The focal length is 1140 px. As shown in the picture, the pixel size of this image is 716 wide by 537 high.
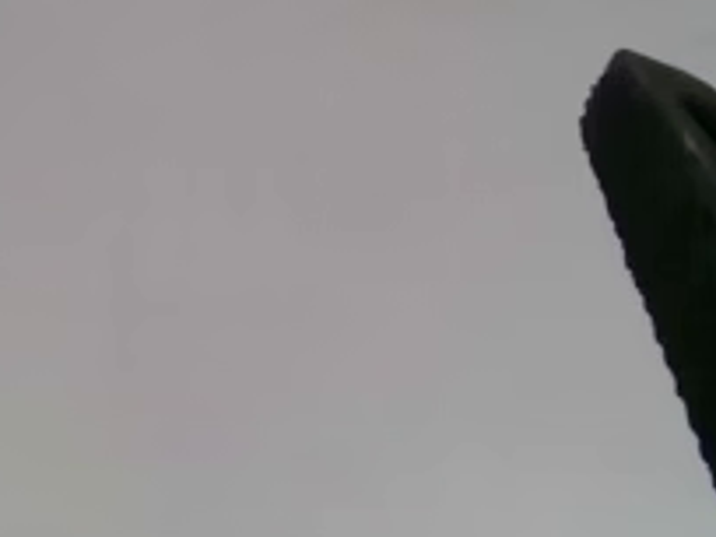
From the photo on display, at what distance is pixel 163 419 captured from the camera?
0.29 meters

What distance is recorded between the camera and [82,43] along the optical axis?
39.4 centimetres

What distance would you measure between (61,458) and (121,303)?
0.05 meters

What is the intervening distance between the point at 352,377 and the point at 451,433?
2.8cm

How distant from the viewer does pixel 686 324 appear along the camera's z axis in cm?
11.5

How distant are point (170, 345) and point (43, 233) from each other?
57 mm

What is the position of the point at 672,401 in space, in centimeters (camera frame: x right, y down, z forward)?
(7.3, 3.1, 31.5)

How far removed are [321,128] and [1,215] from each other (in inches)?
4.19

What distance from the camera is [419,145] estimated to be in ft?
1.22

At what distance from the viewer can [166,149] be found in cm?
36.1

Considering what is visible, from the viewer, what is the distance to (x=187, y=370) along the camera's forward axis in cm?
30.6

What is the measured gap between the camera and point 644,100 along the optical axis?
0.396 feet

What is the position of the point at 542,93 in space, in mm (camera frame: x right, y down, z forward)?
(57, -58, 392)

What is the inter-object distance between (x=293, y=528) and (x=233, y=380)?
0.142ft

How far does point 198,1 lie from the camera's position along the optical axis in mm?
416

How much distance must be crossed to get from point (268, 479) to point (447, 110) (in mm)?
148

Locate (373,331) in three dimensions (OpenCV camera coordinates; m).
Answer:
(0.002, 0.016, 0.321)

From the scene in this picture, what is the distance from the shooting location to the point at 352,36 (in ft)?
1.33
